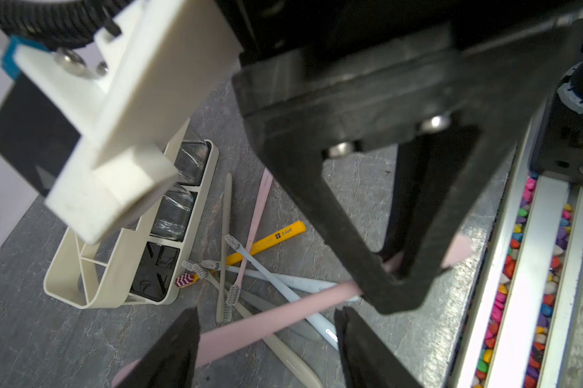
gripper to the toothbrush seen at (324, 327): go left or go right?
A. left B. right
B. right
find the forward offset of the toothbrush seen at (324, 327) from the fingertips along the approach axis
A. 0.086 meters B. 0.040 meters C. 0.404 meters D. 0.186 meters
A. 0.086 meters
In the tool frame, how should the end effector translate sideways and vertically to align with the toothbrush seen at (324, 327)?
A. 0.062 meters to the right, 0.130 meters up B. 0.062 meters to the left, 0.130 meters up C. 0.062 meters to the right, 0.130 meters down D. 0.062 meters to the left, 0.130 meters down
C. 0.062 meters to the right, 0.130 meters down
